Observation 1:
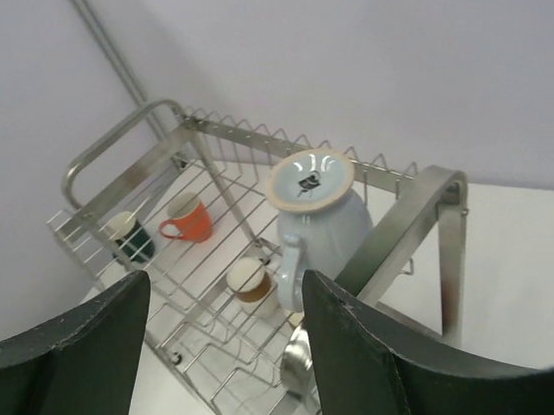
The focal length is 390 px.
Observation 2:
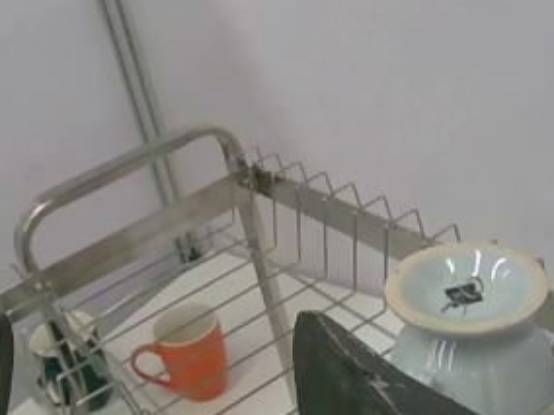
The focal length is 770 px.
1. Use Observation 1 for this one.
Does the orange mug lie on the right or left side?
left
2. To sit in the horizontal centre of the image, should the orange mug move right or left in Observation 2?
right
